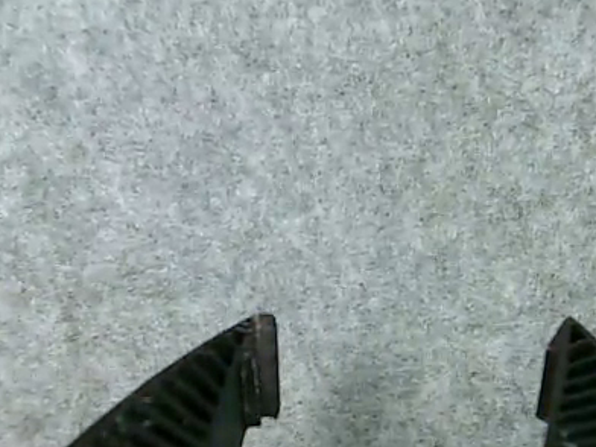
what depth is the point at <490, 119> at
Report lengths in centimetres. Around 18 cm
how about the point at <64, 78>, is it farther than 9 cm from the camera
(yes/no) Yes
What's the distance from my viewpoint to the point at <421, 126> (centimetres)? Around 18 cm
